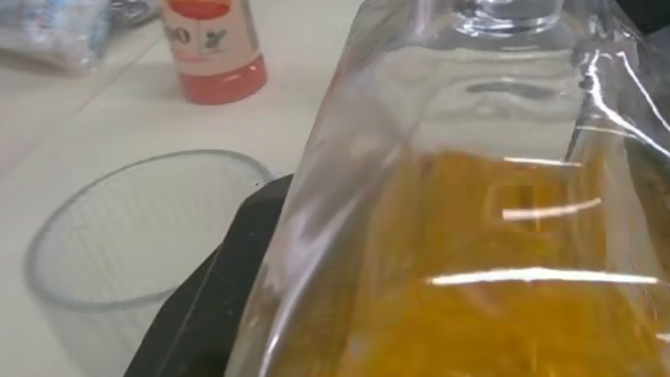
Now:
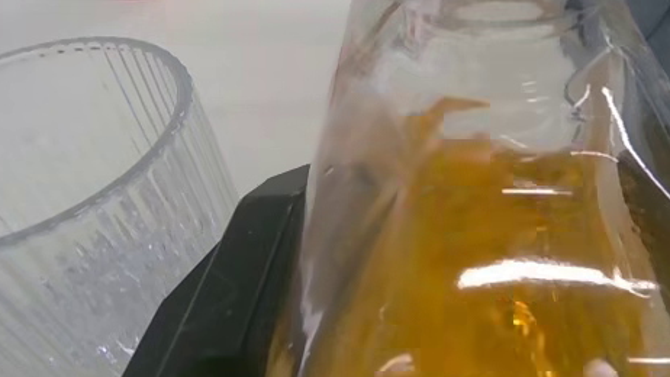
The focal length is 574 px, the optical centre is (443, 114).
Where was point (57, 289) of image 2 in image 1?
hidden
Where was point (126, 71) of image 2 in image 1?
[224, 176]
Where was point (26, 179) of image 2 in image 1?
[145, 256]
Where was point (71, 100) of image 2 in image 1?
[182, 197]
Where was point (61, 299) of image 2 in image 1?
hidden
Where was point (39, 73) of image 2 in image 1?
[162, 176]
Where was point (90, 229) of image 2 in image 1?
hidden
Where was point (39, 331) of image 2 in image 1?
hidden
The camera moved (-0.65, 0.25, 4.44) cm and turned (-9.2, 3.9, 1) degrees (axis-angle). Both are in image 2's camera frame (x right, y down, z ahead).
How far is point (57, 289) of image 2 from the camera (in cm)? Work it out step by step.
In image 1: hidden, so can't triangulate
Depth by eye ~ 10.3 cm
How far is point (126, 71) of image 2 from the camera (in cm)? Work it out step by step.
In image 1: (224, 176)
Lens distortion: small
Without the rotation = (224, 176) rotated by (9.2, -3.9, -1) degrees = (180, 88)
Shift in x = 180 - 126 = 54 px
Pixels from centre = 180 - 443 = -263 px
Depth = (focal length * move right - pixels from centre * move ahead) / shift = (574 * (-0.65) - (-263) * 4.44) / 54 = (-373.1 - (-1167.72)) / 54 = 794.62 / 54 = 14.7 cm
